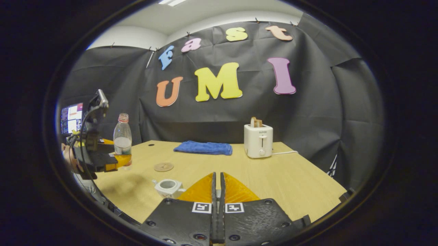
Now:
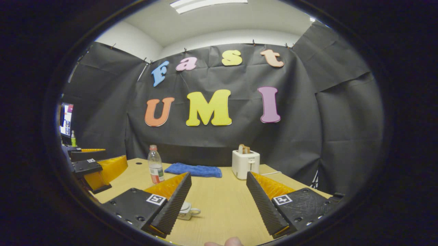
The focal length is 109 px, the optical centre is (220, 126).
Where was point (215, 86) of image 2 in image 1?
[222, 60]
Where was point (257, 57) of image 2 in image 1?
[263, 32]
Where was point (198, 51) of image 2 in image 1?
[201, 33]
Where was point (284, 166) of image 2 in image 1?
[302, 145]
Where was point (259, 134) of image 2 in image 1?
[274, 107]
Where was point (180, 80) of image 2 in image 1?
[187, 60]
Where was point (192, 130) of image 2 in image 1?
[202, 106]
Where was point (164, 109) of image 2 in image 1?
[173, 88]
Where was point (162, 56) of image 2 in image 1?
[167, 42]
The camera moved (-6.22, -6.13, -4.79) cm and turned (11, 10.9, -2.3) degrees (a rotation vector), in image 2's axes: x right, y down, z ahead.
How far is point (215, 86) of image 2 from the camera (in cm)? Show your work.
In image 1: (222, 60)
Lens distortion: too large to triangulate
Depth by eye ≈ 84.0 cm
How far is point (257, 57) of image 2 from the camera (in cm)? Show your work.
In image 1: (263, 32)
Lens distortion: too large to triangulate
Depth by eye ≈ 80.3 cm
